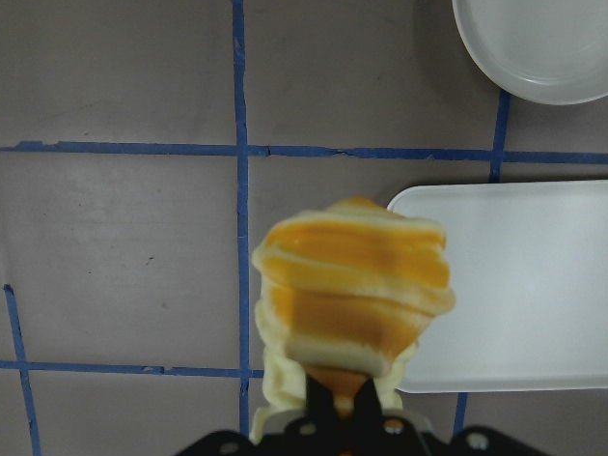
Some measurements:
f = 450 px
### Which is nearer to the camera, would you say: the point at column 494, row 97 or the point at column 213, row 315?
point at column 494, row 97

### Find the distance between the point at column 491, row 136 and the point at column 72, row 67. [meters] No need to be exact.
0.39

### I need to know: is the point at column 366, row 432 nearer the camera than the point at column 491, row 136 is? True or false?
True.

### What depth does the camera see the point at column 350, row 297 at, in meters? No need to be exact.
0.15

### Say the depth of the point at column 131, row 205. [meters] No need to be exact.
0.44

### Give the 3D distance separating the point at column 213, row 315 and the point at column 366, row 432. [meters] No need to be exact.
0.37

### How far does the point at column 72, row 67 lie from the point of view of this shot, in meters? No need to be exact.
0.40

